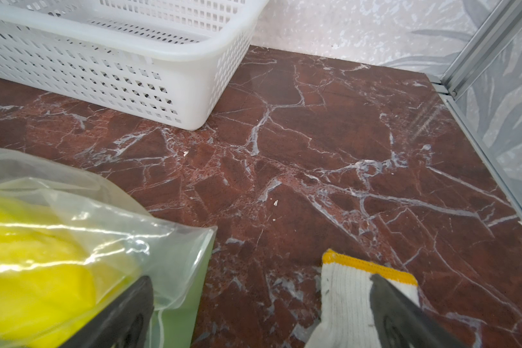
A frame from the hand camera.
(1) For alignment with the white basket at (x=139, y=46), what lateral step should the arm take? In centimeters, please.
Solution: Estimate: 7.4 cm to the left.
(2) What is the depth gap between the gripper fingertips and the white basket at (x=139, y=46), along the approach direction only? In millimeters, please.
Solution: 82 mm forward.
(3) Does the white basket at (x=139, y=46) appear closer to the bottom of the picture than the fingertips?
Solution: No.
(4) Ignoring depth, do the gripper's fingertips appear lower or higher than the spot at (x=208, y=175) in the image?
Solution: The gripper's fingertips are lower in the image.
